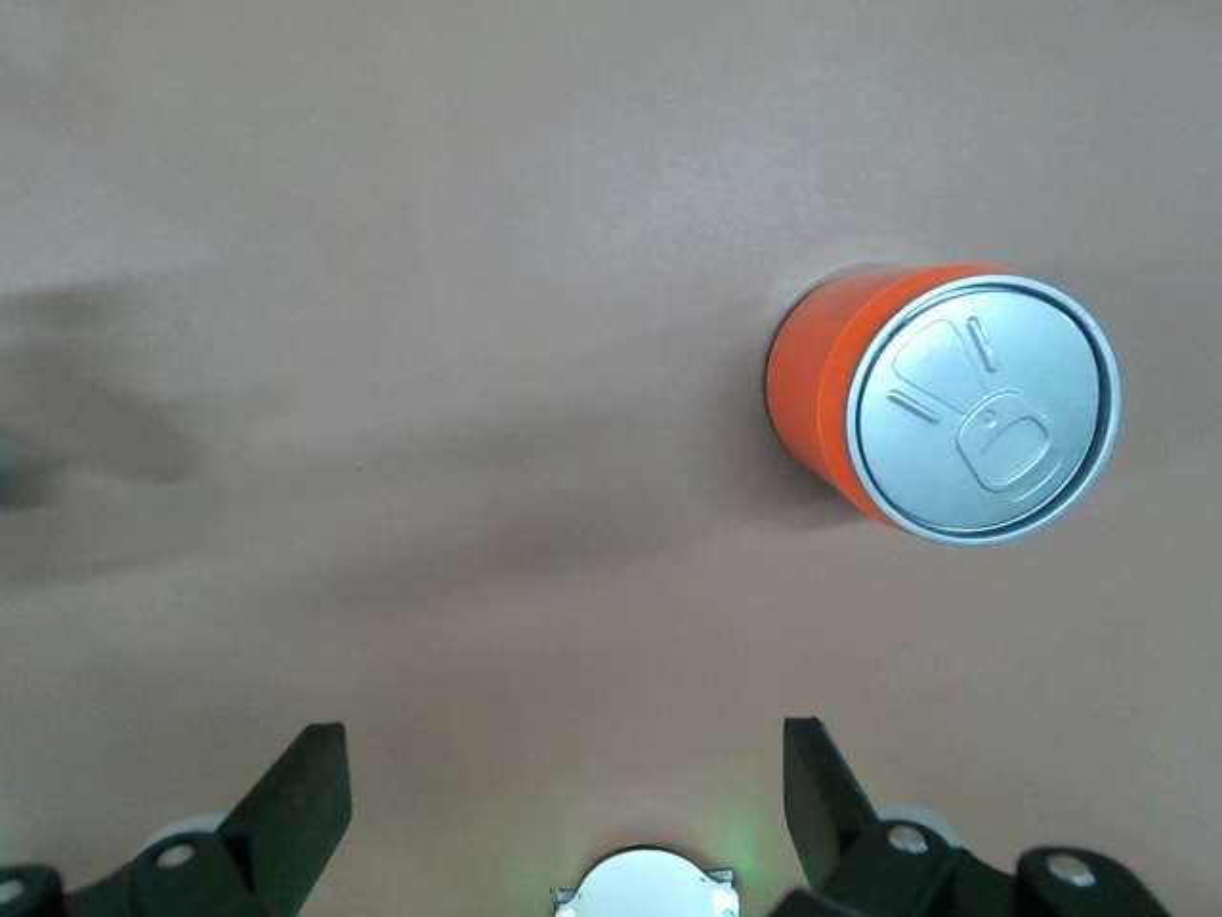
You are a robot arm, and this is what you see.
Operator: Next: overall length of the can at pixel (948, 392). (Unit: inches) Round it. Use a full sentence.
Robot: The overall length of the can at pixel (948, 392) works out to 9 in.
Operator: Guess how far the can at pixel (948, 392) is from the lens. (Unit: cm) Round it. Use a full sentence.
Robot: Relative to the camera, the can at pixel (948, 392) sits at a depth of 43 cm.
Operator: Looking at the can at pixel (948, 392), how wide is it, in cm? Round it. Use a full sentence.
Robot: In reality, the can at pixel (948, 392) is 17 cm wide.
